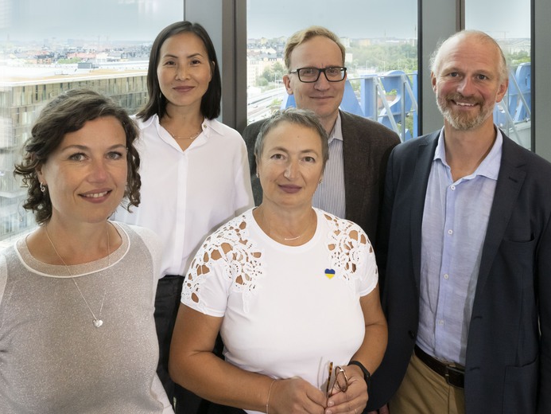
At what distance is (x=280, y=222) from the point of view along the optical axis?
2039 millimetres

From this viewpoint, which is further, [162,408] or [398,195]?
[398,195]

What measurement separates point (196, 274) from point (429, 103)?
301cm

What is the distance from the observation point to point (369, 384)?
223 cm

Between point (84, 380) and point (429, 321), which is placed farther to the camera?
point (429, 321)

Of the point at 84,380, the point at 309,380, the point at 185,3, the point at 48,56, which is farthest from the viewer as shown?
the point at 185,3

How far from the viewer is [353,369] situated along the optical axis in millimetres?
2002

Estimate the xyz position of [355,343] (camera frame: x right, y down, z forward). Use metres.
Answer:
(0.26, 0.44, 2.06)

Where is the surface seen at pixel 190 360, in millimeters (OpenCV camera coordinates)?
(-260, 467, 1938)

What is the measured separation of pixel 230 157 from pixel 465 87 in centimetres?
91

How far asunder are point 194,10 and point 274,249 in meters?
1.39

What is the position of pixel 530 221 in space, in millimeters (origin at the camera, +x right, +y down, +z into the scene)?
(851, 49, 2118)

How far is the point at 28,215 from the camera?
2386mm

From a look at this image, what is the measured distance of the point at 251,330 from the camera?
6.38ft

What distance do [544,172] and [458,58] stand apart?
52 centimetres

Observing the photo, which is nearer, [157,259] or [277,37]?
[157,259]

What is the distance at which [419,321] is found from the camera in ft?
7.81

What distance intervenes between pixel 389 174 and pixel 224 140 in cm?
67

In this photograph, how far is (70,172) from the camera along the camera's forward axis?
1644 mm

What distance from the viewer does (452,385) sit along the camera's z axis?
2315mm

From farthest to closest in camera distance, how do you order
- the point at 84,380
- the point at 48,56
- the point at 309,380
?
the point at 48,56, the point at 309,380, the point at 84,380

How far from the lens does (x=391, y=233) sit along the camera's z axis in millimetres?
2412

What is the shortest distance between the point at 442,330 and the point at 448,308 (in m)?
0.09
